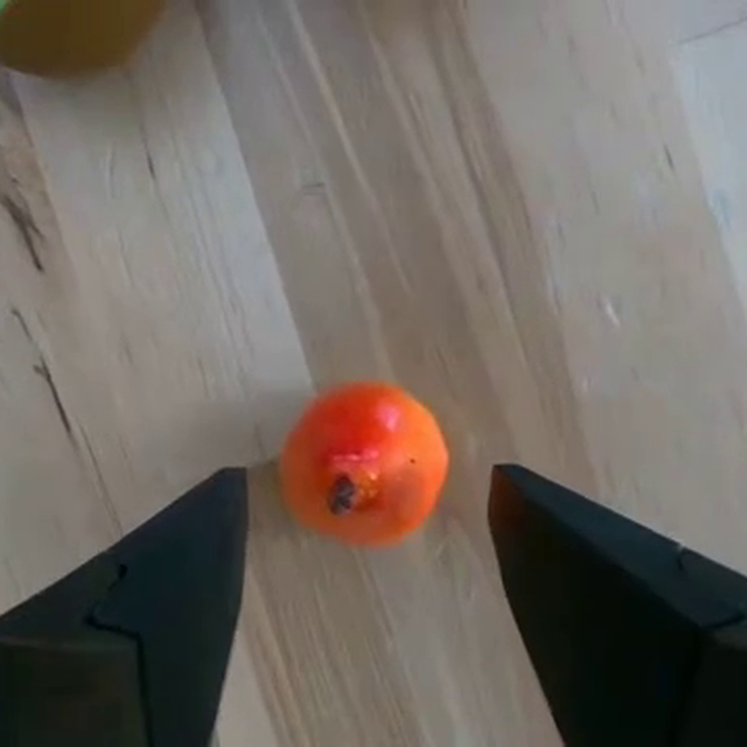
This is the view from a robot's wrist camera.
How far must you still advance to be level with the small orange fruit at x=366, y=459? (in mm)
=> Around 9 millimetres.
